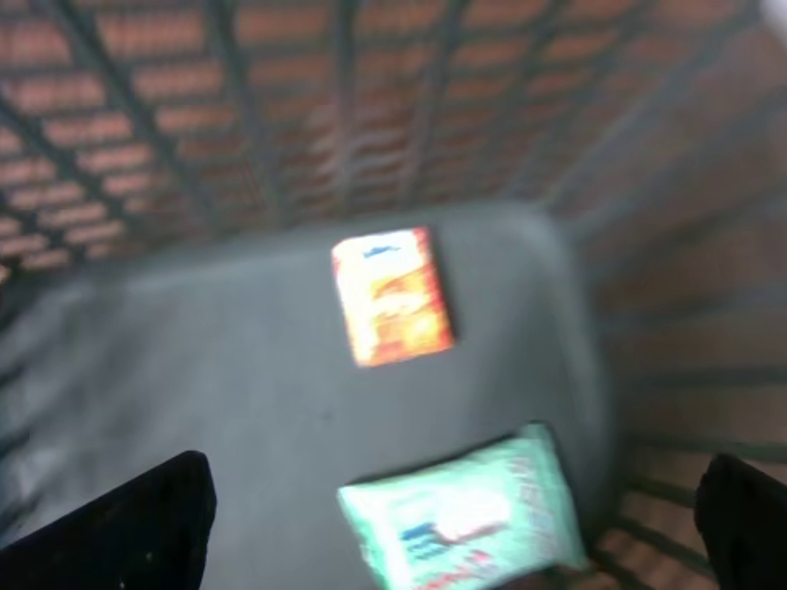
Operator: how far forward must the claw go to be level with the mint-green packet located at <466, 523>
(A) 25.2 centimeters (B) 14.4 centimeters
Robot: B
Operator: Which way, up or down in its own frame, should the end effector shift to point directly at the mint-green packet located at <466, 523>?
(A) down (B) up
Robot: A
